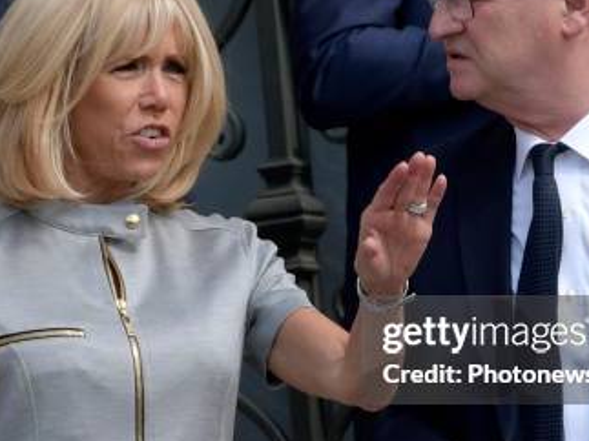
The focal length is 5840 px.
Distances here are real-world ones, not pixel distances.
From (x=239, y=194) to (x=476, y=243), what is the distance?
13.1 feet

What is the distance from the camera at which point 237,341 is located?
8.57 metres

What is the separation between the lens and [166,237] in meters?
8.73

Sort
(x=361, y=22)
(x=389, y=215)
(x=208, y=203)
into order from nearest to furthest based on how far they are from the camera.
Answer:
(x=389, y=215) < (x=361, y=22) < (x=208, y=203)

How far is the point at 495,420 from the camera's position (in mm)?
9135

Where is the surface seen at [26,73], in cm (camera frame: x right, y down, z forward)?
(-40, -22, 862)

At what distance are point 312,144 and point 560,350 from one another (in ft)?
13.7

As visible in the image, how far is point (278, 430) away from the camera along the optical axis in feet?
42.2

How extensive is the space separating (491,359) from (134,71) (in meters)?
0.85

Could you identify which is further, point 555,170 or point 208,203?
point 208,203

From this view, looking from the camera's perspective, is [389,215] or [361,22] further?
[361,22]

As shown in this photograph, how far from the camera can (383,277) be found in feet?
26.6

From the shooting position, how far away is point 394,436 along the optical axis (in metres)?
9.30

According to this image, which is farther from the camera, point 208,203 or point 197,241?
point 208,203

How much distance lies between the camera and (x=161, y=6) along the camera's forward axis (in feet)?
28.6

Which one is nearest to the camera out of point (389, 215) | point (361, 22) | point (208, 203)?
point (389, 215)

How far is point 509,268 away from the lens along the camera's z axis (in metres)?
9.19

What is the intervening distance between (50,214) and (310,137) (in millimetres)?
4555

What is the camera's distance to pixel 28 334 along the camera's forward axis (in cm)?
834

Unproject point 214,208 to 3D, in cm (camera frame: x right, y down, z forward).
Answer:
(-18, -3, 1326)

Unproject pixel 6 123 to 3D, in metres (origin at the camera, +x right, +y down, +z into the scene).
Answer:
(-0.43, -0.14, 8.65)

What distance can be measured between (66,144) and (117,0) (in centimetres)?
23

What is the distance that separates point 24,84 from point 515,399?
1.00 meters
